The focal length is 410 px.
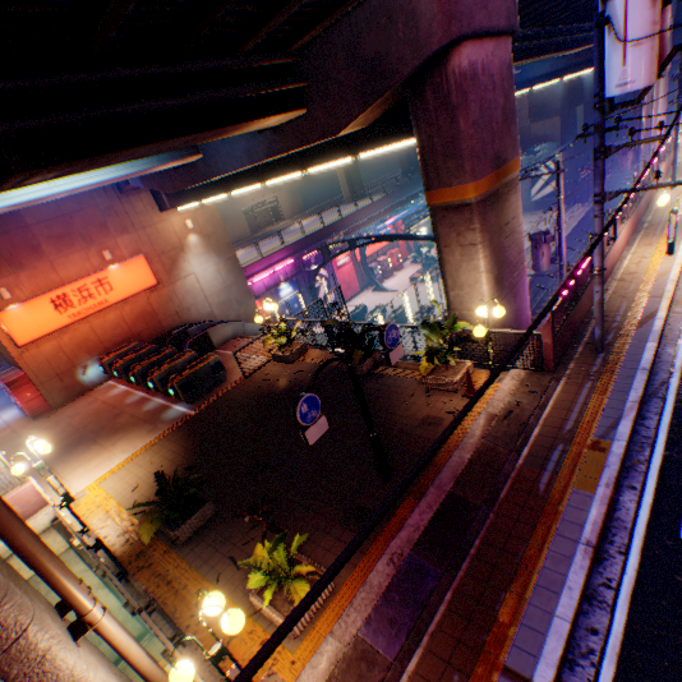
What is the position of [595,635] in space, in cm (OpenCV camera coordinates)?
(366, 425, 557)

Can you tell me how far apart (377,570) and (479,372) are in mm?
6498

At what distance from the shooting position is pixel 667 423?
28.1ft

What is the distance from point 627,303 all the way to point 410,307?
21077mm

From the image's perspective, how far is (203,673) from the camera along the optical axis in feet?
21.0

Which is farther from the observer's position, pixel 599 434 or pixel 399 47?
pixel 399 47

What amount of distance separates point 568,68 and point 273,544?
42018 millimetres

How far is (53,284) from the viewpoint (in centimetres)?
1840

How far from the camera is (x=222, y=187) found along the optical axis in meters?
17.5

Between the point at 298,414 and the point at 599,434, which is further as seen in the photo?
the point at 599,434

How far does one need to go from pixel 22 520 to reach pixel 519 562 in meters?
7.16

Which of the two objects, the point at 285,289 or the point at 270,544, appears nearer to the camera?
the point at 270,544

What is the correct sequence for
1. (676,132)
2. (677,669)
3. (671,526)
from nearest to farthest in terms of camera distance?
(677,669) < (671,526) < (676,132)

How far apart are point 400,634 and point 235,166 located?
551 inches

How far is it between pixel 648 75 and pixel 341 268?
31.1m

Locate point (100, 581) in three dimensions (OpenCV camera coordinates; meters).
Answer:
(-7.74, 7.77, 12.78)

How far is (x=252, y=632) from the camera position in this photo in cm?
667

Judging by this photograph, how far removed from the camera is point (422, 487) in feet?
27.7

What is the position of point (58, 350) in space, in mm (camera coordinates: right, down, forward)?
(-12766, 508, 18640)

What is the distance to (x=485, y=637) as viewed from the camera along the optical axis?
5763mm

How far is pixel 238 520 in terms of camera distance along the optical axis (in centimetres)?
914

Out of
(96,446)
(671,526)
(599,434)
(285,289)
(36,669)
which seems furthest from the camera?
(285,289)

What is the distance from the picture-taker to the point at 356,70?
395 inches
